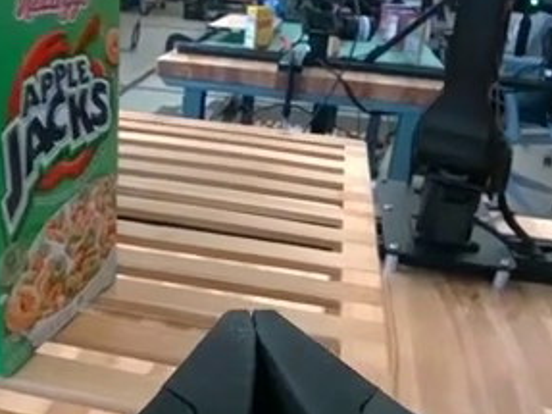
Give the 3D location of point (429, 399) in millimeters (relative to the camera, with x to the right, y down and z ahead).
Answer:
(109, 138, 458)

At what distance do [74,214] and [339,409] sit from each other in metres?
0.140

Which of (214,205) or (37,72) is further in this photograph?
(214,205)

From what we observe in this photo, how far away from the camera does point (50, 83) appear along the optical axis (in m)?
0.163

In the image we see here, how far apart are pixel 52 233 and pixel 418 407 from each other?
0.340 m

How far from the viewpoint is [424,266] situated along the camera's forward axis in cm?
64.5

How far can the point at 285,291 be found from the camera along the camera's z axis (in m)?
0.244

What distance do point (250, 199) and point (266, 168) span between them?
0.053m

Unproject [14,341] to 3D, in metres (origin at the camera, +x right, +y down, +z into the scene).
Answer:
(-0.076, 0.039, 0.172)

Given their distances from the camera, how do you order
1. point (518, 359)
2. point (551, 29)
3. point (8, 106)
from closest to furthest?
1. point (8, 106)
2. point (518, 359)
3. point (551, 29)

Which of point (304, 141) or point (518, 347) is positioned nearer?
point (304, 141)

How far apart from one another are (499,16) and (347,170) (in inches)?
10.00

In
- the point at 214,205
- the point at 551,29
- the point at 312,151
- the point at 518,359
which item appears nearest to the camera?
the point at 214,205

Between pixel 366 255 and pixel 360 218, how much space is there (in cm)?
4.3

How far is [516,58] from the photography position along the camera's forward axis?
5.861ft

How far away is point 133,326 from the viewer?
0.207 metres

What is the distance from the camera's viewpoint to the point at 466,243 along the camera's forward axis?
25.63 inches

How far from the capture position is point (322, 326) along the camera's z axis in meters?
0.225

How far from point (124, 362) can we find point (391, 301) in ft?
1.360

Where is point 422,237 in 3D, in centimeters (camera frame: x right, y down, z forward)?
(14.7, 3.2, 65.9)

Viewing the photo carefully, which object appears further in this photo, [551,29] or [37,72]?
[551,29]

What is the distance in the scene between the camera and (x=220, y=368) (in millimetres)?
79

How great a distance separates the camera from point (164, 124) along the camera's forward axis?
438mm
